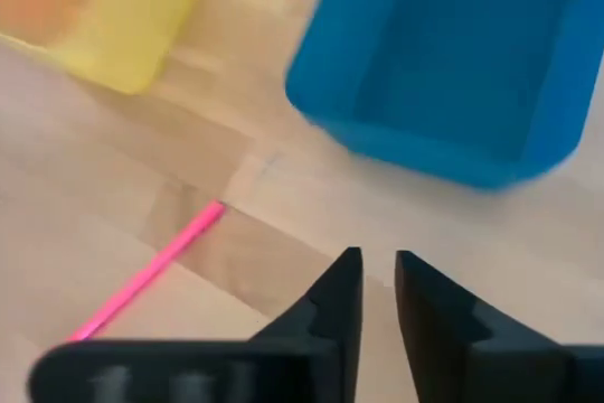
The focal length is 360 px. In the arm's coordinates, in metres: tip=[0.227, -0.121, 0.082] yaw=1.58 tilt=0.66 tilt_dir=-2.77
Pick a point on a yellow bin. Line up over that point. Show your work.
Yellow bin: at (105, 38)
Going straight down, the gripper lands at: (412, 276)
Offset right in the image ≈ -0.183 m
Offset up in the image ≈ 0.149 m
Image right, in the arm's axes = (cos(yaw), sin(yaw)) = (cos(1.58), sin(1.58)) = (-0.009, 1.000)
Image up, in the arm's axes = (-sin(yaw), cos(yaw)) = (-1.000, -0.009)
Move = offset right * image right + offset up * image up = -0.183 * (-0.009, 1.000) + 0.149 * (-1.000, -0.009) = (-0.147, -0.184) m
Goal = tip + move = (0.227, -0.121) + (-0.147, -0.184) = (0.080, -0.305) m
Length of the move = sqrt((-0.147)^2 + (-0.184)^2) = 0.236 m
Lined up already (within 0.02 m)? 0.236 >= 0.02, so no
